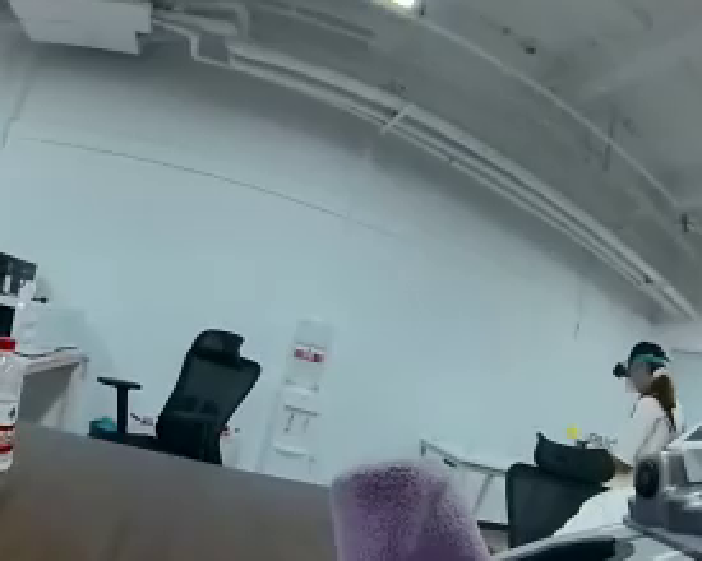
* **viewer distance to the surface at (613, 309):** 15.2ft
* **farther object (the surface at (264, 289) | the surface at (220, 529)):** The surface at (264, 289)
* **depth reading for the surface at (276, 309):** 10.1ft
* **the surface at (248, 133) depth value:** 11.0ft
